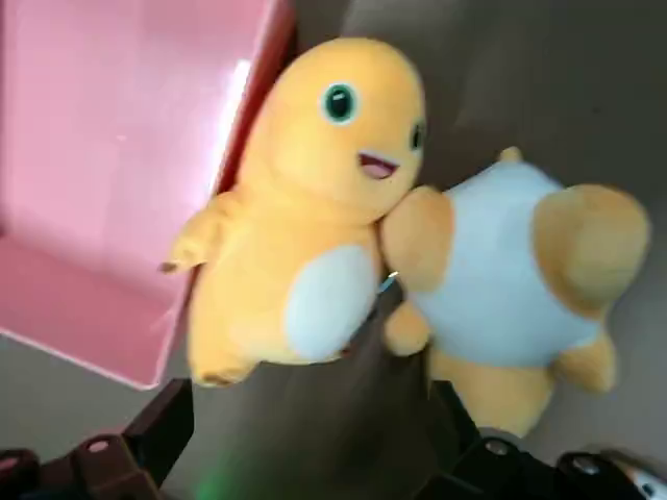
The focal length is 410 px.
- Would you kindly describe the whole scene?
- Two soft toys lie on a dark grey surface beside a pink container. One is a yellow character with green eyes and an open mouth, and the other is tan with a pale blue-white middle. Dark gripper parts show along the bottom edge.
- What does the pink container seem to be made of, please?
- Smooth, shiny plastic
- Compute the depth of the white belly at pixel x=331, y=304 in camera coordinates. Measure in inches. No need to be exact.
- 10 in
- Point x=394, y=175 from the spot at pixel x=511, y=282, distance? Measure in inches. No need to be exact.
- 4 in
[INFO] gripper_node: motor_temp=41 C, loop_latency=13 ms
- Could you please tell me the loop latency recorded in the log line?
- 13 ms
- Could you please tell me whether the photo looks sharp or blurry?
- The photo looks somewhat soft and blurry.
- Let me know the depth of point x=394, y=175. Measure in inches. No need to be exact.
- 10 in
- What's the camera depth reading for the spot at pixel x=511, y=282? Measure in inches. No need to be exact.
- 10 in
